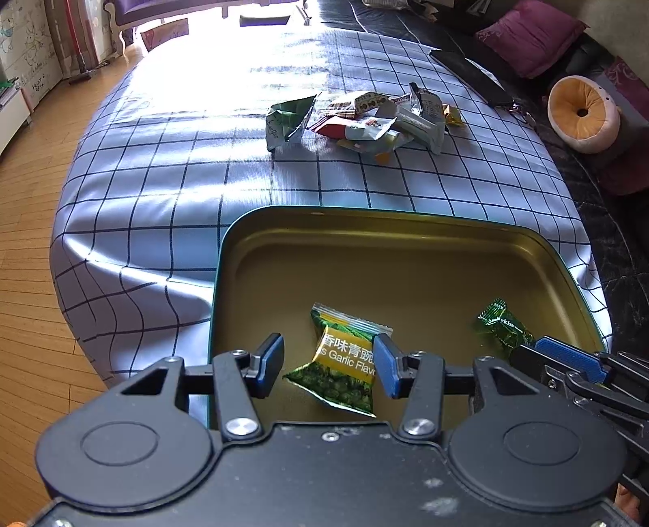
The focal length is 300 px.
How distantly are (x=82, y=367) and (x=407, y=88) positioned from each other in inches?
41.35

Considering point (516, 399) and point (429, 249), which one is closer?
point (516, 399)

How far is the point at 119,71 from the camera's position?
1.454 metres

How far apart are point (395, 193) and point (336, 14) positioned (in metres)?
1.685

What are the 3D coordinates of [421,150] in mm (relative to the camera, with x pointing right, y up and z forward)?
(96, 127, 304)

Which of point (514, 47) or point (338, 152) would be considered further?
point (514, 47)

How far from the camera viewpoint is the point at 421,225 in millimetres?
237

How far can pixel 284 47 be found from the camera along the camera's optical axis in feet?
1.225

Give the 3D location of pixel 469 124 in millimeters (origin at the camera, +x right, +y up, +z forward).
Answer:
(185, 194, 350)

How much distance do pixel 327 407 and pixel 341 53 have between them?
0.466 meters

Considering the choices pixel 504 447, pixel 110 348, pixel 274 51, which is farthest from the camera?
pixel 274 51

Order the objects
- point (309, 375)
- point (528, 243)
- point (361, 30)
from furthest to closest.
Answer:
point (361, 30)
point (528, 243)
point (309, 375)

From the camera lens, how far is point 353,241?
0.234 metres

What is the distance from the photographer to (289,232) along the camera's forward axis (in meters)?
0.223

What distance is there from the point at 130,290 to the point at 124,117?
0.235 m

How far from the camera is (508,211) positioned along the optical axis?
285 millimetres

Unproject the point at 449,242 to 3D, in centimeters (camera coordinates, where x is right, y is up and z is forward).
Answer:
(10.0, 2.1, 24.8)

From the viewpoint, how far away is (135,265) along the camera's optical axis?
0.210m

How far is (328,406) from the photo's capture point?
173 mm

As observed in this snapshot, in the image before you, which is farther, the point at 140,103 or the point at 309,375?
the point at 140,103

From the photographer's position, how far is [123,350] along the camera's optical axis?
0.192 m

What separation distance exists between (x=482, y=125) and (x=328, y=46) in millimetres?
266

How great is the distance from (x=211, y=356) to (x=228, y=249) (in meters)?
0.075
